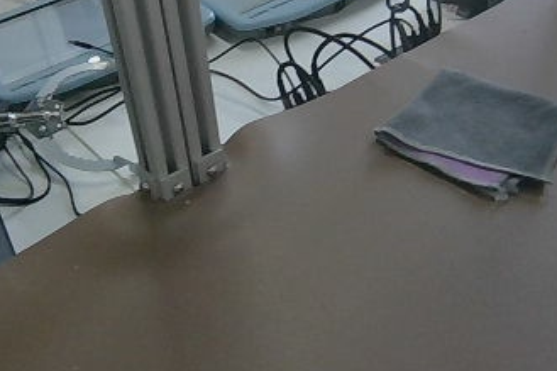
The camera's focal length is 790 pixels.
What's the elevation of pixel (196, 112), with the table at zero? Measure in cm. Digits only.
6.5

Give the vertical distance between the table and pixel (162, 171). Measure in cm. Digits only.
3.1

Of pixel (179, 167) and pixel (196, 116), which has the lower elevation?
pixel (179, 167)

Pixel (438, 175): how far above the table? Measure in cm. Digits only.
0.0

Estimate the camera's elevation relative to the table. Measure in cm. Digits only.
40.6

